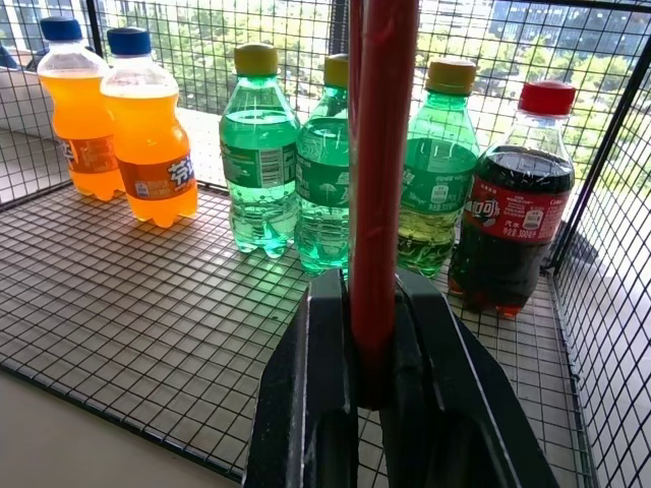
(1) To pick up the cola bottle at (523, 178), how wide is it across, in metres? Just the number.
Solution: 0.057
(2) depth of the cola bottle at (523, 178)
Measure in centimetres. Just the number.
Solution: 24.1
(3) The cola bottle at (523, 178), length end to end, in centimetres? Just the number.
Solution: 15.8
